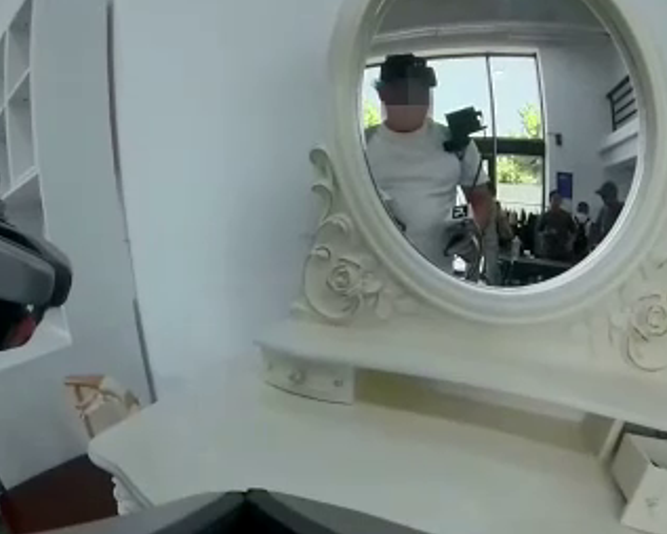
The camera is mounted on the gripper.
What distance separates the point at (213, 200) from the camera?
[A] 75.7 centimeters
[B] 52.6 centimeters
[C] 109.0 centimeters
[A]
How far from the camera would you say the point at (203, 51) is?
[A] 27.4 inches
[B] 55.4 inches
[A]
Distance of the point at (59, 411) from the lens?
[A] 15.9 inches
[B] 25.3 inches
[B]
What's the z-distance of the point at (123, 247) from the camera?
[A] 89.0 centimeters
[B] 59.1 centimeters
[A]
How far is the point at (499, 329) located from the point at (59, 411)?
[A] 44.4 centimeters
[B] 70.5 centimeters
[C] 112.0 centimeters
[C]
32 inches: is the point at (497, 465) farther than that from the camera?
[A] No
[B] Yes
[A]
